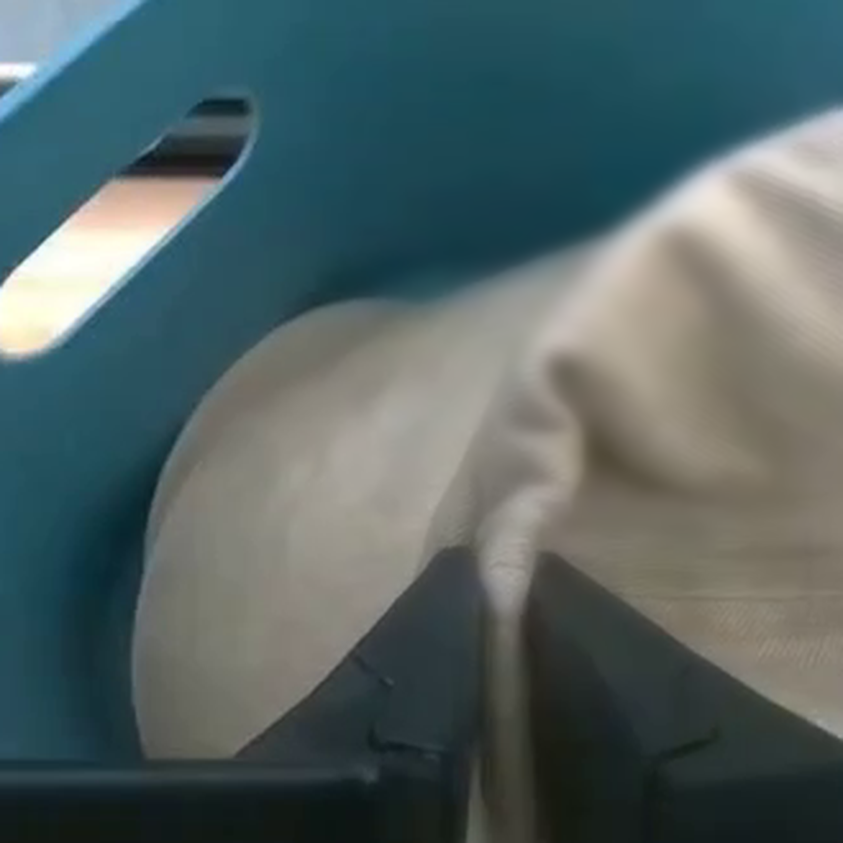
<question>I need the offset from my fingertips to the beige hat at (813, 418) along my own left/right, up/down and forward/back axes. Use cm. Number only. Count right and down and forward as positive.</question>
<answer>[4.4, -1.9, 1.3]</answer>
